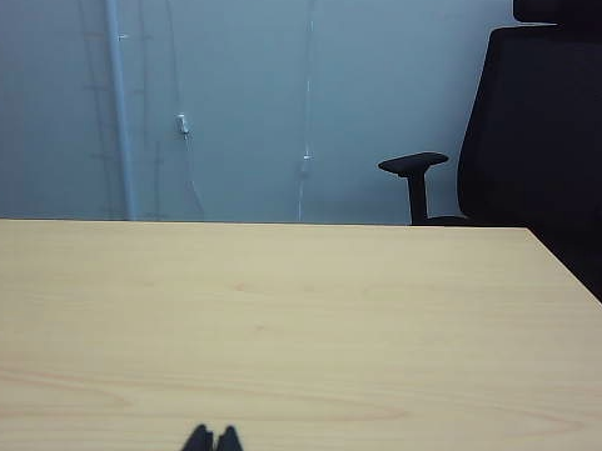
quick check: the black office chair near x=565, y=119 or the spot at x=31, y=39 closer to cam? black office chair near x=565, y=119
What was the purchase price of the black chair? The price of the chair cannot be determined from the photo.
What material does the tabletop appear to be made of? The tabletop appears to be made of wood or a wood-effect laminate.
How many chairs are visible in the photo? One chair
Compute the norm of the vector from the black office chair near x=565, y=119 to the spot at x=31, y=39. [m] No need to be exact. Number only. 1.6
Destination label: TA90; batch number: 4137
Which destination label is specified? TA90
